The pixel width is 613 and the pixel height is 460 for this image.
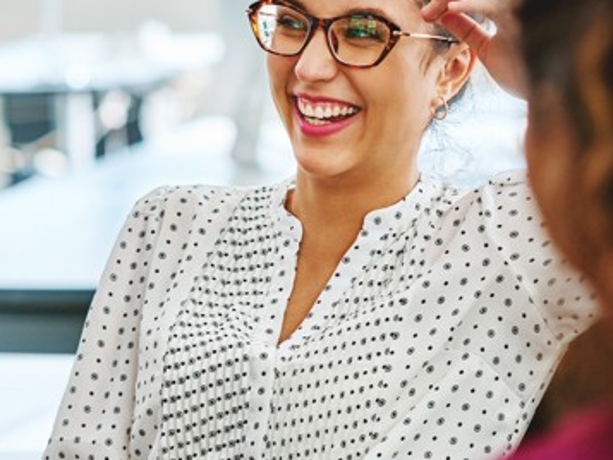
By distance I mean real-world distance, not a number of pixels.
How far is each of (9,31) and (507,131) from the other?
5014 mm

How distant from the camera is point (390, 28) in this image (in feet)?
5.90

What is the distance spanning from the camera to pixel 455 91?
1.93 m

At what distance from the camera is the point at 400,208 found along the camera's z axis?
5.91 feet

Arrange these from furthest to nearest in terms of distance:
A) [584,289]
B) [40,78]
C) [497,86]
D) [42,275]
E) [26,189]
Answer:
[40,78] → [26,189] → [42,275] → [497,86] → [584,289]

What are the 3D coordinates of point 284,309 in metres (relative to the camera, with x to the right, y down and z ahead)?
(-0.02, 0.08, 1.77)

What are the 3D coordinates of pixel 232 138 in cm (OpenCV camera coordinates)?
(-18, -23, 457)

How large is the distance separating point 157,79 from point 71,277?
10.8ft

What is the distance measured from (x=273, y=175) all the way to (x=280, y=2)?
2.04 metres

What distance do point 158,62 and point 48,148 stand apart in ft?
6.06

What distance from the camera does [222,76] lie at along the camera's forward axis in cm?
431

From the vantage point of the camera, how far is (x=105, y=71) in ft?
20.5

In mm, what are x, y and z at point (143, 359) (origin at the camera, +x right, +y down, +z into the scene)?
(-156, 124, 1763)

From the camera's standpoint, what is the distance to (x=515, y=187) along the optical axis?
67.3 inches

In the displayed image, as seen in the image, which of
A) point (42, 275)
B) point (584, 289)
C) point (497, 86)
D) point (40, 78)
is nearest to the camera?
point (584, 289)

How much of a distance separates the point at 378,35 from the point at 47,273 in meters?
1.34

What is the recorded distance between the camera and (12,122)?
8051mm

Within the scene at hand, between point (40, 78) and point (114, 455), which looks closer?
point (114, 455)

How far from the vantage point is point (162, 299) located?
1.80m

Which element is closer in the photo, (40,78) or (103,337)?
(103,337)

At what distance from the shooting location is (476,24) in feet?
5.91

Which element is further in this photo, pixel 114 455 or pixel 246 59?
pixel 246 59

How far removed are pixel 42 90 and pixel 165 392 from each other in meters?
4.25
